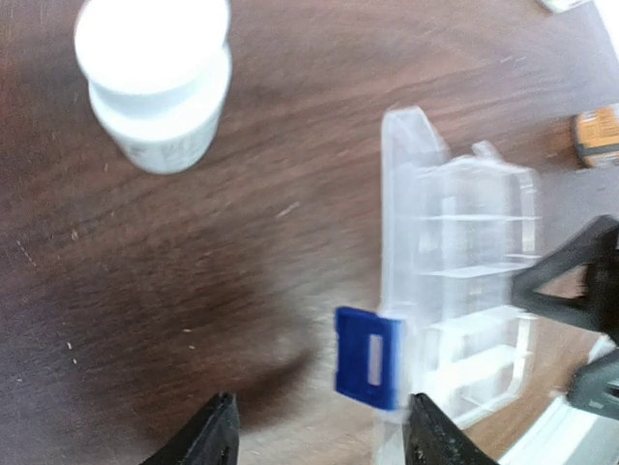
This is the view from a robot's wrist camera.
Lining up the fingers on the small white bottle @ [156, 60] means moving them 28 mm to the left and 96 mm up.
Horizontally, the blue latch is offset from the gripper to the right.
Aligning the fingers with the blue latch, as seen in the wrist camera, takes a vertical move of 24 mm up.
The forward offset of the blue latch from the gripper's fingertips along the gripper's pointing direction is 9 mm.
